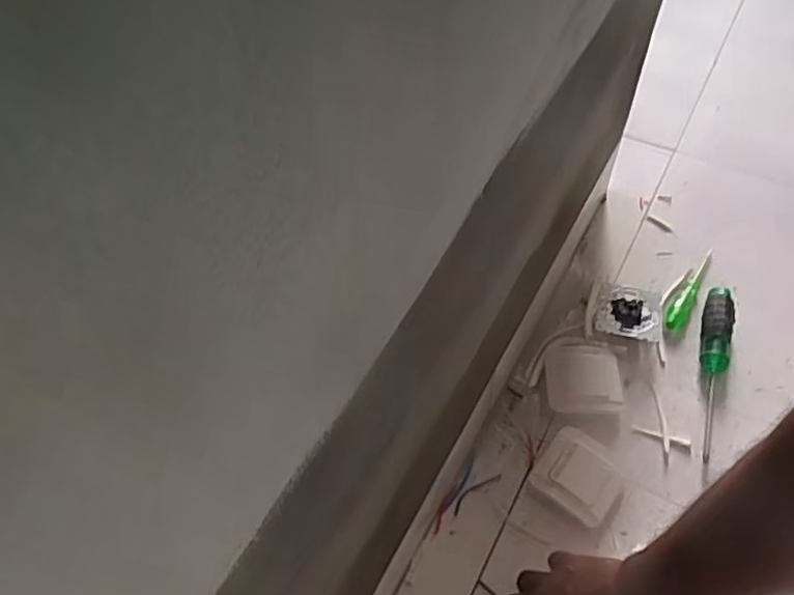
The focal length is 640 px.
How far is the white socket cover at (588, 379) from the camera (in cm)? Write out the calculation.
Opposite edges: (545, 380), (621, 380)
Physical size parallel to the image plane ≈ 8.7 cm
Size in pixels = 621 - 545 = 76 px
Distance from the camera = focal length · physical size / size in pixels = 640 · 8.7 / 76 = 73.3 cm
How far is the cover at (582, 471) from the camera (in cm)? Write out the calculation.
Opposite edges: (545, 448), (616, 501)
Physical size parallel to the image plane ≈ 9.1 cm
Size in pixels = √((616 - 545)² + (501 - 448)²) = 89 px
Distance from the camera = focal length · physical size / size in pixels = 640 · 9.1 / 89 = 65.4 cm
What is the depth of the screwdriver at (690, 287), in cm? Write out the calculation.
Opposite edges: (709, 250), (673, 335)
Physical size parallel to the image plane ≈ 11.4 cm
Size in pixels = √((709 - 673)² + (335 - 250)²) = 92 px
Distance from the camera = focal length · physical size / size in pixels = 640 · 11.4 / 92 = 79.3 cm
